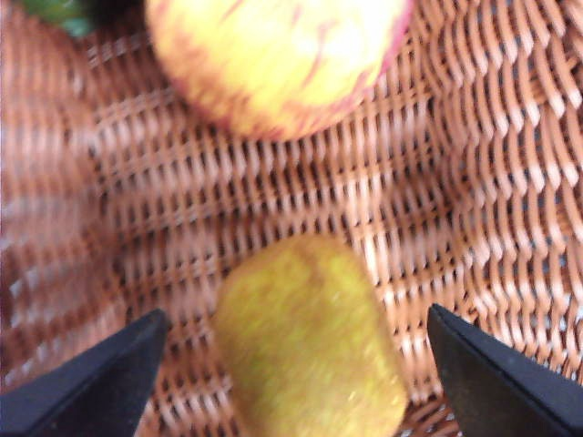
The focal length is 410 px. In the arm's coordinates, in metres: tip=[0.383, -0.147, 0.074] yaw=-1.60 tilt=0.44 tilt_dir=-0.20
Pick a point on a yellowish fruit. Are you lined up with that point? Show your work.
Yellowish fruit: at (310, 341)
Going straight down, the gripper lands at: (301, 318)
Error right in the image ≈ 0.001 m
Error up in the image ≈ -0.005 m
Image right, in the arm's axes = (cos(yaw), sin(yaw)) = (cos(-1.60), sin(-1.60)) = (-0.029, -1.000)
Image up, in the arm's axes = (-sin(yaw), cos(yaw)) = (1.000, -0.029)
Move = error right · image right + error up · image up = 0.001 · (-0.029, -1.000) + (-0.005) · (1.000, -0.029) = (-0.005, -0.001) m
Goal = tip + move = (0.383, -0.147) + (-0.005, -0.001) = (0.378, -0.148) m
Distance to move = √((-0.005)² + (-0.001)²) = 0.005 m
Lined up (within 0.02 m)? 0.005 < 0.02, so yes
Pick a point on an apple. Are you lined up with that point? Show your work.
Apple: at (274, 59)
Going straight down, the gripper lands at: (301, 318)
Error right in the image ≈ -0.008 m
Error up in the image ≈ 0.064 m
Image right, in the arm's axes = (cos(yaw), sin(yaw)) = (cos(-1.60), sin(-1.60)) = (-0.029, -1.000)
Image up, in the arm's axes = (-sin(yaw), cos(yaw)) = (1.000, -0.029)
Move = error right · image right + error up · image up = -0.008 · (-0.029, -1.000) + 0.064 · (1.000, -0.029) = (0.064, 0.006) m
Goal = tip + move = (0.383, -0.147) + (0.064, 0.006) = (0.447, -0.141) m
Distance to move = √(0.064² + 0.006²) = 0.064 m
Lined up (within 0.02 m)? 0.064 ≥ 0.02, so no
